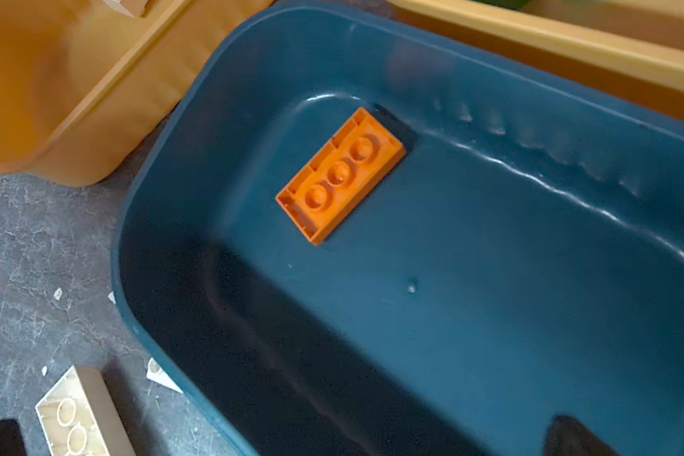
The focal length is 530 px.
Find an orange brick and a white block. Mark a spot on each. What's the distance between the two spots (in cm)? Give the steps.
Orange brick: pixel (363, 152), depth ≈ 26.9 cm
White block: pixel (92, 451), depth ≈ 26.9 cm
Gap across the image ≈ 19.9 cm
Depth gap = 26.9 − 26.9 = 0.0 cm
Straight-line distance = √(gap across the image² + depth gap²) = √(19.9² + 0.0²) = 19.9 cm
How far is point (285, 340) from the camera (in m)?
0.260
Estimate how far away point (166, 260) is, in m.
0.271
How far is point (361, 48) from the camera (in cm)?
25.1
